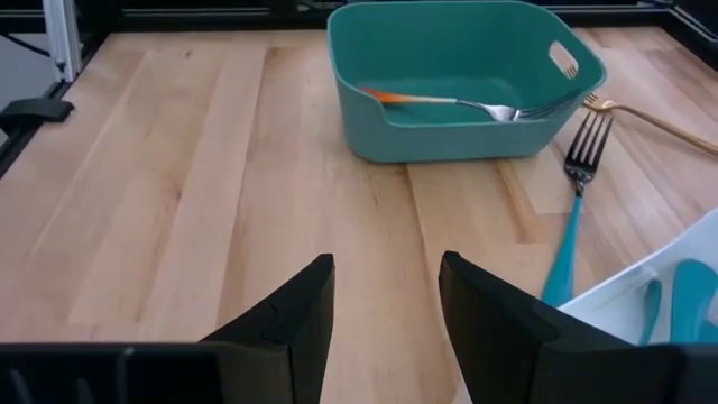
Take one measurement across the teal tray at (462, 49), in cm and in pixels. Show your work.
Actual size ≈ 20.6 cm
Edges: (336, 84), (604, 73)
Size in pixels = √((604 - 336)² + (84 - 73)²) = 268 px
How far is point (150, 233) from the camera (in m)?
0.261
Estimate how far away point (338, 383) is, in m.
0.201
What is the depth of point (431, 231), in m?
0.268
